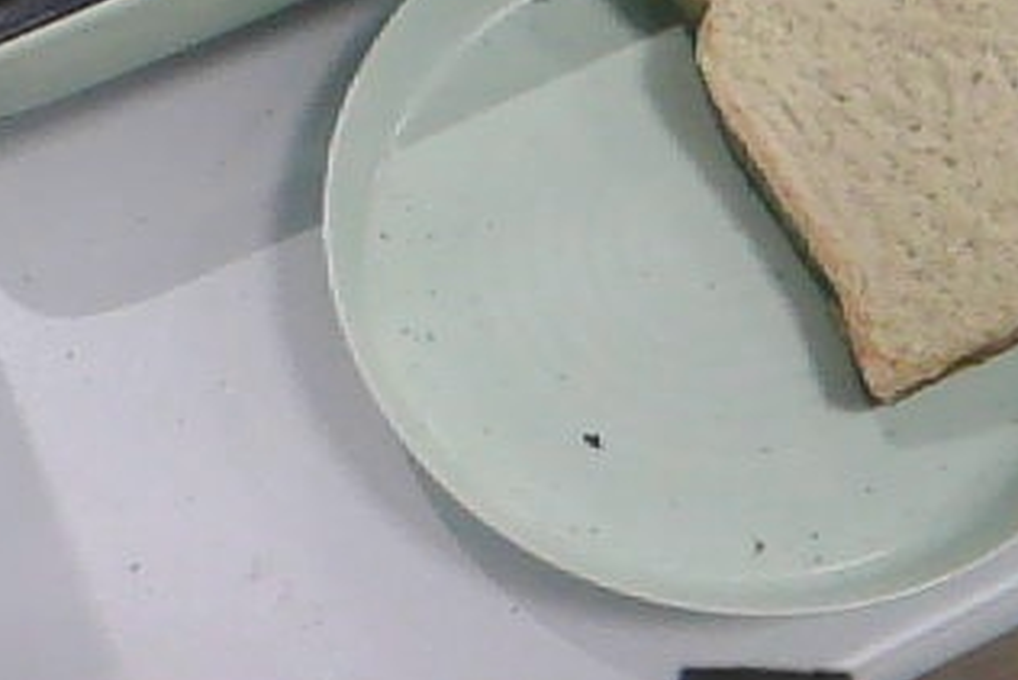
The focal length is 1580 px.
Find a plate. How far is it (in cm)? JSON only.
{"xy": [587, 327], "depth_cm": 36.8}
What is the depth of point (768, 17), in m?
0.369
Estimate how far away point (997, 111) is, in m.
0.356
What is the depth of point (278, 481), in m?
0.364
